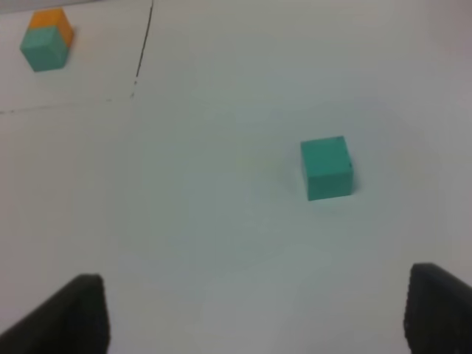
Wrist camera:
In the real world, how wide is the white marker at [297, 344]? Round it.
Not in frame.
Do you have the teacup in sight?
No.
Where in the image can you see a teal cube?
[326, 168]
